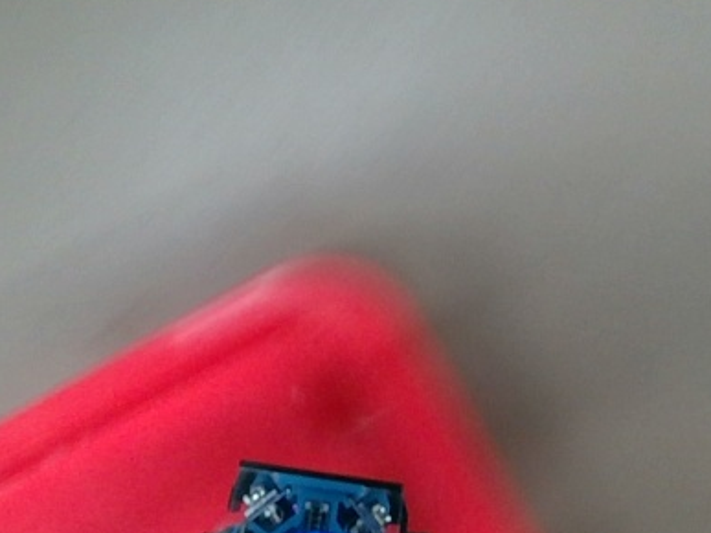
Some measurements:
Input: Point to the tray. (Use 'none' if it's out of view.)
Output: (39,517)
Input: Please compute the straight-line distance between the surface at (237,63) and the surface at (92,81). Roughly is fine. Reply in plain English.
Output: The distance is about 50 millimeters.
